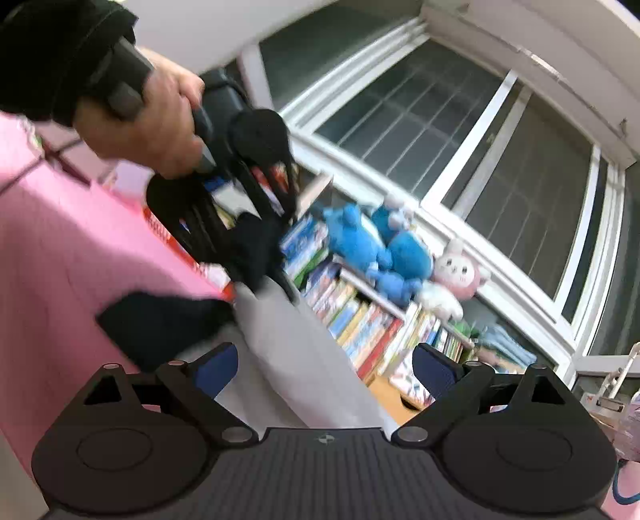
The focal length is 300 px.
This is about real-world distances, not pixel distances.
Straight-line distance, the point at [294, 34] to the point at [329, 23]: 20.8 cm.
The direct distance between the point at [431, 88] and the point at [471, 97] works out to 20.0 cm.
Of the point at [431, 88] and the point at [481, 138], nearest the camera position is the point at [481, 138].
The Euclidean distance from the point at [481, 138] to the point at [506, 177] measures 18.1 cm.
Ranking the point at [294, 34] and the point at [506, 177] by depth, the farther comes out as the point at [506, 177].
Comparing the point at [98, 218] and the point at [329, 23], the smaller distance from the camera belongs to the point at [98, 218].
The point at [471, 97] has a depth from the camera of 111.3 cm.
